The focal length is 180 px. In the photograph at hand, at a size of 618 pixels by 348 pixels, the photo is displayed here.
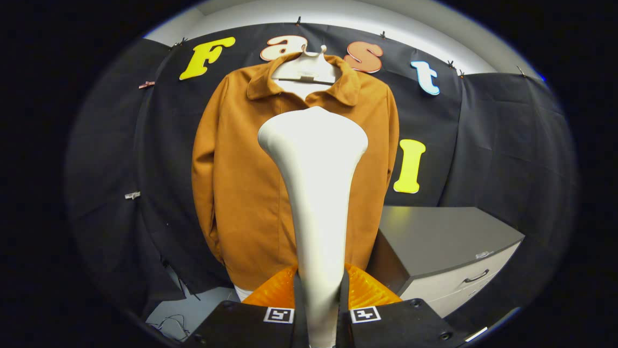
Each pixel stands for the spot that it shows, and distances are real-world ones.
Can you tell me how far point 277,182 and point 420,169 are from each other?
761 mm

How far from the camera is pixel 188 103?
1.904 ft

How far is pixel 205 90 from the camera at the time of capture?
58.7 centimetres

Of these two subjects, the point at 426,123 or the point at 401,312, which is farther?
the point at 426,123

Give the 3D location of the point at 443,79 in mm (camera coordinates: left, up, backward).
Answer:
(-748, 665, -648)

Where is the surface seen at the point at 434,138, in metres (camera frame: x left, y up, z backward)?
(-0.632, 0.227, -0.722)

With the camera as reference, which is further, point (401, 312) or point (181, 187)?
point (181, 187)

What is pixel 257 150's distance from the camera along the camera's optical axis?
0.29 m

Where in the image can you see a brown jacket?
(238,186)

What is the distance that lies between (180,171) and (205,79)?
1.580 ft

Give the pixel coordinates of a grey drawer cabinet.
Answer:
(448, 246)

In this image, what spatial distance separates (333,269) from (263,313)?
58mm

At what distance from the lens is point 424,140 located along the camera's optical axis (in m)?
0.72

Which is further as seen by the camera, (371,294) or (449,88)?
(449,88)

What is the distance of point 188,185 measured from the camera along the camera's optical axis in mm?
684

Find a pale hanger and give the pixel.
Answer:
(304, 70)

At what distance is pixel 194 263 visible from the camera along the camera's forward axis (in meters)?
0.78

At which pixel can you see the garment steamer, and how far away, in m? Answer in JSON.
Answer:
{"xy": [314, 202], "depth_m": 0.105}

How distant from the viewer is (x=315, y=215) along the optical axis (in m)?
0.10

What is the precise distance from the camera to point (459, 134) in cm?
70.2

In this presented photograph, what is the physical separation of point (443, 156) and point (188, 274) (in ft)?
5.75
